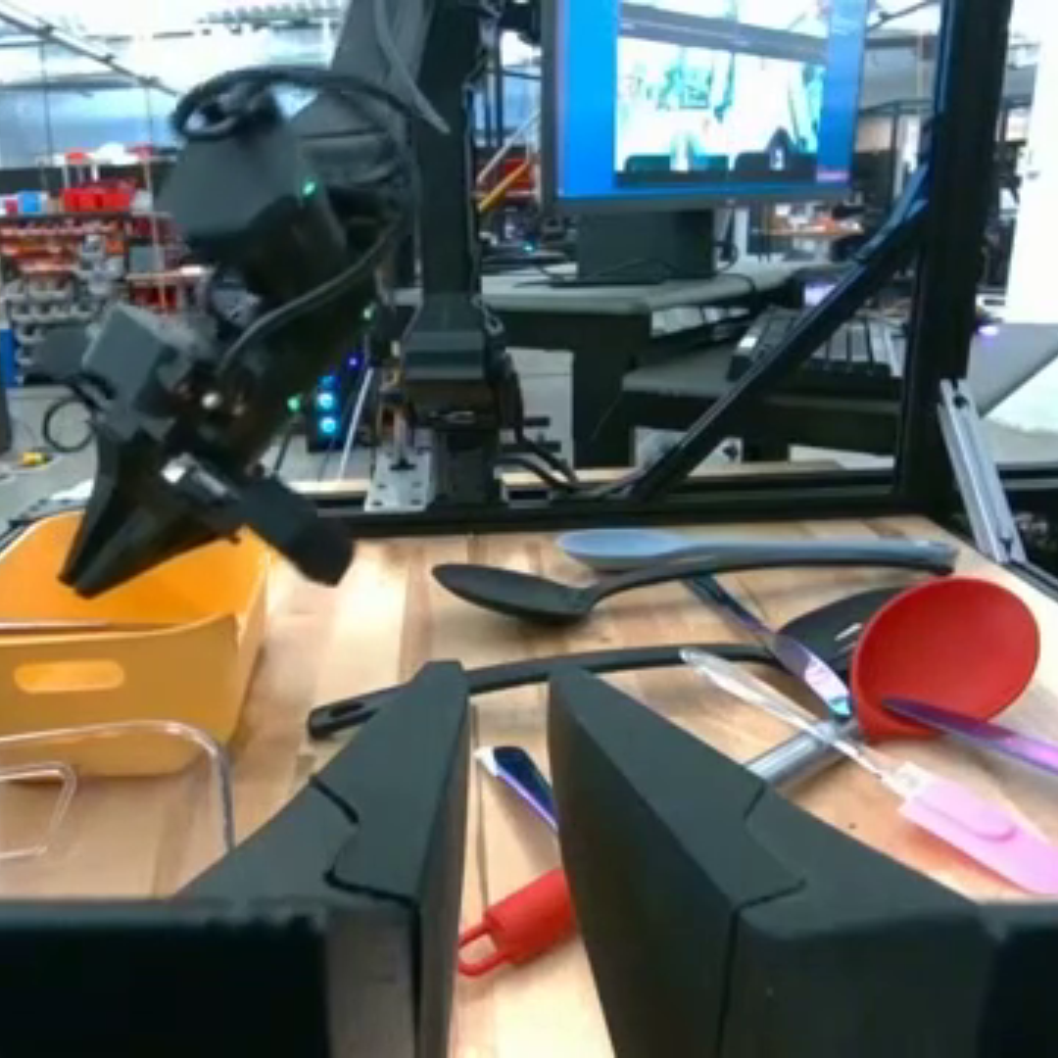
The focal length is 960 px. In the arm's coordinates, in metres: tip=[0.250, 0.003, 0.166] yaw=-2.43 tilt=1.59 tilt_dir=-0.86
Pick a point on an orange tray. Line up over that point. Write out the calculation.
Orange tray: pixel (107, 639)
Going straight down, the gripper lands: below the image
Offset right in the image: about -0.149 m
Offset up in the image: about 0.273 m
Image right, in the arm's axes = (cos(yaw), sin(yaw)) = (cos(-2.43), sin(-2.43)) = (-0.757, -0.653)
Image up, in the arm's axes = (-sin(yaw), cos(yaw)) = (0.653, -0.757)
Move = offset right * image right + offset up * image up = -0.149 * (-0.757, -0.653) + 0.273 * (0.653, -0.757) = (0.291, -0.109) m
Target = tip + move = (0.250, 0.003) + (0.291, -0.109) = (0.541, -0.106) m
Length of the move = sqrt(0.291^2 + (-0.109)^2) = 0.311 m
Lined up before moving (within 0.02 m)? 0.311 >= 0.02, so no
